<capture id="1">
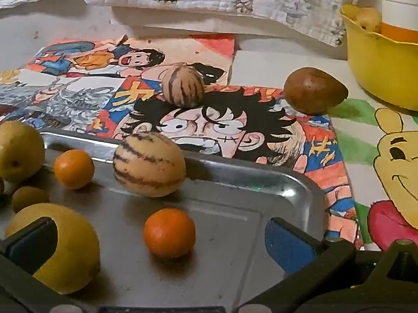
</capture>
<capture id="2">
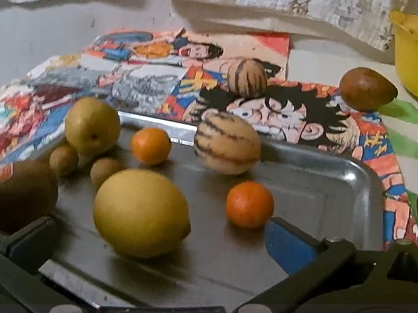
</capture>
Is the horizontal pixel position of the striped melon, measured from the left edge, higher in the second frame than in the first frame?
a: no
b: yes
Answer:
b
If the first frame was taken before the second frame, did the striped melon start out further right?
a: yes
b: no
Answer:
b
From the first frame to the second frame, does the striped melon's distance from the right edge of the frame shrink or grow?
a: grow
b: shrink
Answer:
b
